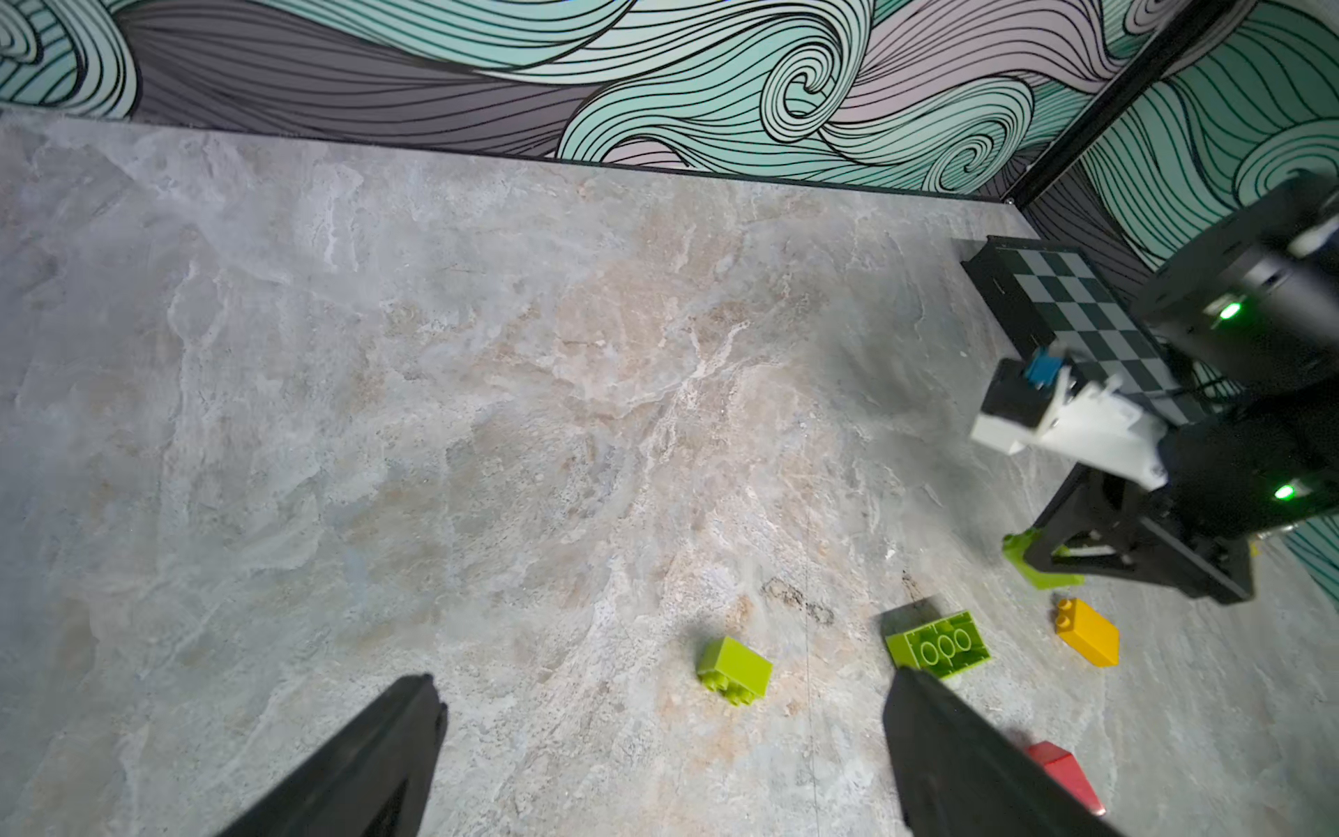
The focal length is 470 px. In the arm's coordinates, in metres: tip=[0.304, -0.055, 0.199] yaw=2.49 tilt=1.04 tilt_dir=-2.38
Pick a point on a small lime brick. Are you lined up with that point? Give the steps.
Small lime brick: at (732, 669)
Where the gripper would land if lowered straight down: (570, 718)
Error right in the picture ≈ 0.086 m
Error up in the picture ≈ 0.022 m
Picture right, in the arm's axes = (cos(yaw), sin(yaw)) = (cos(2.49), sin(2.49)) = (-0.795, 0.606)
Picture up, in the arm's axes = (-sin(yaw), cos(yaw)) = (-0.606, -0.795)
Move = error right * picture right + error up * picture up = 0.086 * (-0.795, 0.606) + 0.022 * (-0.606, -0.795) = (-0.082, 0.035) m
Target = tip + move = (0.304, -0.055) + (-0.082, 0.035) = (0.222, -0.020) m
Distance to move = sqrt((-0.082)^2 + 0.035^2) = 0.089 m
Lined up (within 0.02 m)? 0.089 >= 0.02, so no
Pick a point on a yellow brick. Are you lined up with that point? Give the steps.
Yellow brick: at (1085, 629)
Where the gripper would land if lowered straight down: (570, 718)
Error right in the picture ≈ 0.398 m
Error up in the picture ≈ 0.059 m
Picture right, in the arm's axes = (cos(yaw), sin(yaw)) = (cos(2.49), sin(2.49)) = (-0.795, 0.606)
Picture up, in the arm's axes = (-sin(yaw), cos(yaw)) = (-0.606, -0.795)
Move = error right * picture right + error up * picture up = 0.398 * (-0.795, 0.606) + 0.059 * (-0.606, -0.795) = (-0.352, 0.194) m
Target = tip + move = (0.304, -0.055) + (-0.352, 0.194) = (-0.048, 0.139) m
Distance to move = sqrt((-0.352)^2 + 0.194^2) = 0.402 m
Lined up (within 0.02 m)? 0.402 >= 0.02, so no
